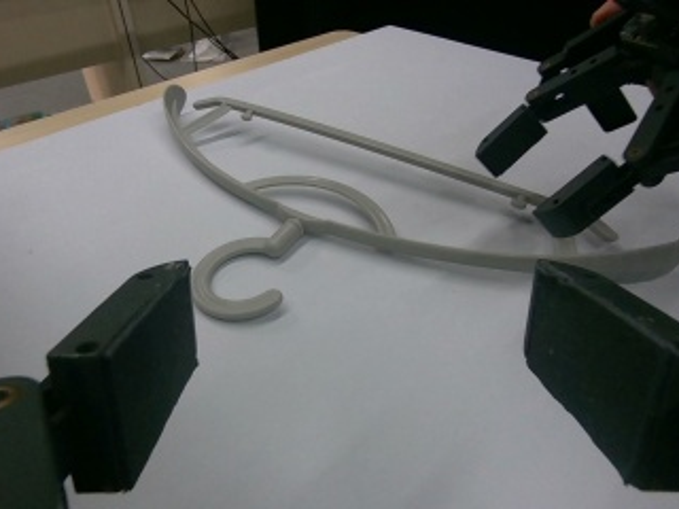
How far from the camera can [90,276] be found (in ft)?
0.886

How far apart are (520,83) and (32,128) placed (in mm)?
528

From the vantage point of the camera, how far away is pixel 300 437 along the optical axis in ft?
0.651

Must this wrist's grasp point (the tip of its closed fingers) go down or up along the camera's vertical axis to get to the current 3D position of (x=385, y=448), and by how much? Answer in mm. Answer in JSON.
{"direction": "down", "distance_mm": 75}

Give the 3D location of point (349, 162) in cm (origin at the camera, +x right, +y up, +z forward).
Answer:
(0.8, 7.6, 38.2)

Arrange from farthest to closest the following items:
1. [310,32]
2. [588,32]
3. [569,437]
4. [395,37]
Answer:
[310,32] → [395,37] → [588,32] → [569,437]

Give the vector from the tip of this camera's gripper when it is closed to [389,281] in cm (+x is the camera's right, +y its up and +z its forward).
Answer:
(2.3, -0.8, 16.2)

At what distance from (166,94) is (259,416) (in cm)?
32.9

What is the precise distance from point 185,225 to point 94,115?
270 millimetres

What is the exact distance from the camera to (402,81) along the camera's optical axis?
1.701 feet

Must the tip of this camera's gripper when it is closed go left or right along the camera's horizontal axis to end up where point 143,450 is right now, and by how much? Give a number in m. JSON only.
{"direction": "left", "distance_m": 0.038}

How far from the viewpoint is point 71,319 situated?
0.244 m

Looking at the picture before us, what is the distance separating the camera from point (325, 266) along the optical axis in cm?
28.3

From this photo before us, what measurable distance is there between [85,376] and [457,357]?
0.199m

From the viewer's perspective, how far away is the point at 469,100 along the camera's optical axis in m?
0.481

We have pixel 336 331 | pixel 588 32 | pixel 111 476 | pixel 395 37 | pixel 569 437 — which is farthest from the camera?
pixel 395 37

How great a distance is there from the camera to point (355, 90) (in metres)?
0.498

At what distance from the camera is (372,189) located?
35.2 cm

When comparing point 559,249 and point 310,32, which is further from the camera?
point 310,32

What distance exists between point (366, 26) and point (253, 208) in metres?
1.204

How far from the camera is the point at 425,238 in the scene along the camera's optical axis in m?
0.307

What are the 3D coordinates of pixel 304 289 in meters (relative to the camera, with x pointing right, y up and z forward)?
(-0.021, -0.020, 0.268)

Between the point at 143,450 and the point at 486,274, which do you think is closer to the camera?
the point at 143,450

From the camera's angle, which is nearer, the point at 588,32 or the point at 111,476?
the point at 111,476

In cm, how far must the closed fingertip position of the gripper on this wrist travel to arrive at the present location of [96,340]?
6.3

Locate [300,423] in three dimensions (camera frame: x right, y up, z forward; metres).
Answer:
(-0.018, -0.075, 0.204)

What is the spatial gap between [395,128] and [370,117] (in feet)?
0.099
